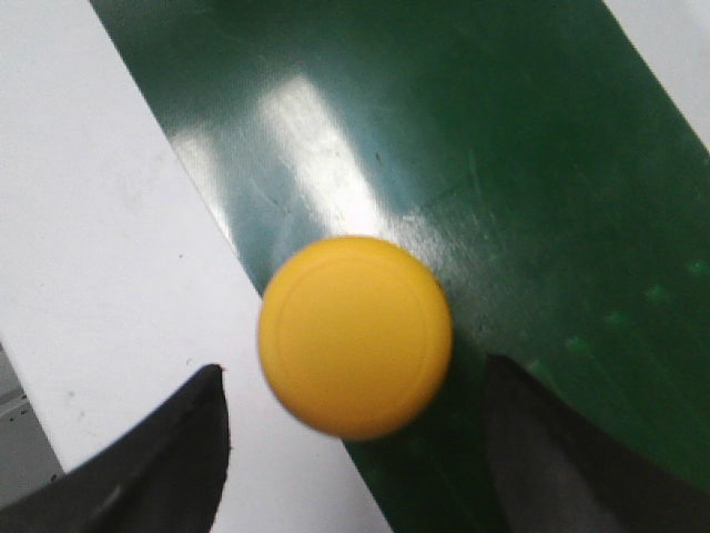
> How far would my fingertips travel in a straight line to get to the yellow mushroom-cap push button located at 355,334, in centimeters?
Roughly 1.6 centimeters
